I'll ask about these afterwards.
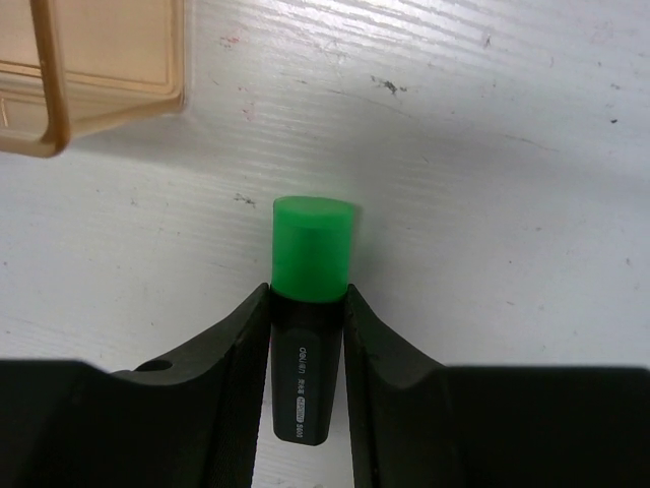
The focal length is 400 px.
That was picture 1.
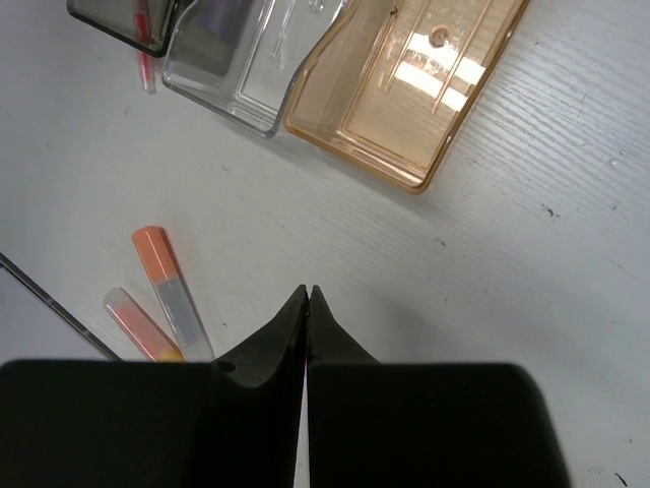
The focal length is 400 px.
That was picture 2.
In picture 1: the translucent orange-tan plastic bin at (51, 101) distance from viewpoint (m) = 0.073
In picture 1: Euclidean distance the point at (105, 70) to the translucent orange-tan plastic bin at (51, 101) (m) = 0.068
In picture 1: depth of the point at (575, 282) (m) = 0.144
